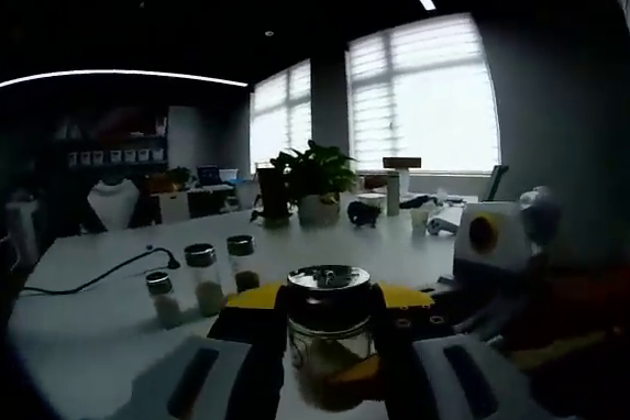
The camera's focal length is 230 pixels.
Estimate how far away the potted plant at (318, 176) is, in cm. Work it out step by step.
True span ≈ 32.4 cm
Endpoints: (306, 150), (338, 217)
Apparent span = sqrt((338 - 306)^2 + (217 - 150)^2) = 74 px
Distance = focal length * true span / apparent span = 230 * 32.4 / 74 = 100.7 cm
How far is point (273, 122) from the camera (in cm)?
375.5
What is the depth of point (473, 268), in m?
0.14
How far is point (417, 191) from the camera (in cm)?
230.7
